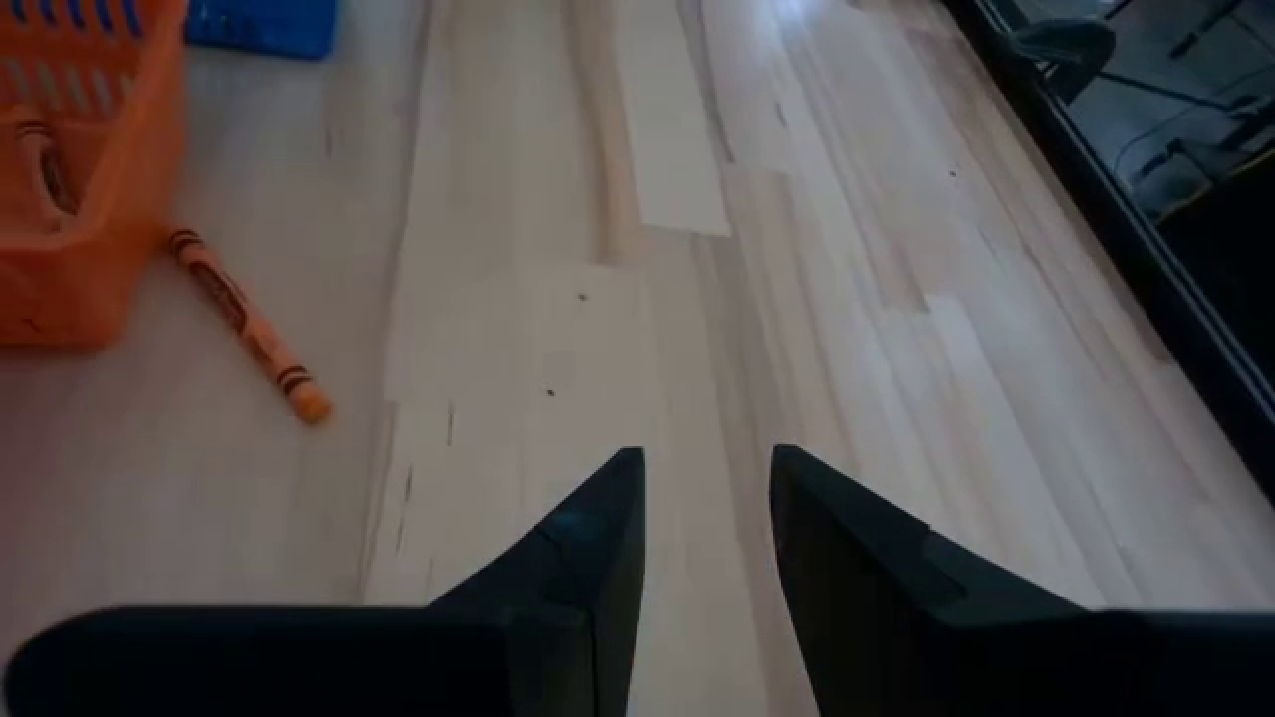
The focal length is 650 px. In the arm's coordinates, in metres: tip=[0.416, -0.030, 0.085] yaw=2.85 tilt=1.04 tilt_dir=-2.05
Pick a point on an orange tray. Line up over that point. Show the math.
Orange tray: pixel (70, 180)
Going straight down, the gripper lands at: (582, 618)
Error right in the image ~ -0.173 m
Error up in the image ~ 0.114 m
Image right, in the arm's axes = (cos(yaw), sin(yaw)) = (cos(2.85), sin(2.85)) = (-0.958, 0.287)
Image up, in the arm's axes = (-sin(yaw), cos(yaw)) = (-0.287, -0.958)
Move = error right * image right + error up * image up = -0.173 * (-0.958, 0.287) + 0.114 * (-0.287, -0.958) = (0.133, -0.159) m
Target = tip + move = (0.416, -0.030) + (0.133, -0.159) = (0.549, -0.189) m
Length of the move = sqrt(0.133**2 + (-0.159)**2) = 0.207 m
Already lined up (within 0.02 m)? 0.207 >= 0.02, so no
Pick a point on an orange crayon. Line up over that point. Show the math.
Orange crayon: pixel (244, 323)
Going straight down, the gripper lands at: (582, 618)
Error right in the image ~ -0.109 m
Error up in the image ~ 0.071 m
Image right, in the arm's axes = (cos(yaw), sin(yaw)) = (cos(2.85), sin(2.85)) = (-0.958, 0.287)
Image up, in the arm's axes = (-sin(yaw), cos(yaw)) = (-0.287, -0.958)
Move = error right * image right + error up * image up = -0.109 * (-0.958, 0.287) + 0.071 * (-0.287, -0.958) = (0.084, -0.099) m
Target = tip + move = (0.416, -0.030) + (0.084, -0.099) = (0.500, -0.129) m
Length of the move = sqrt(0.084**2 + (-0.099)**2) = 0.130 m
Already lined up (within 0.02 m)? 0.130 >= 0.02, so no
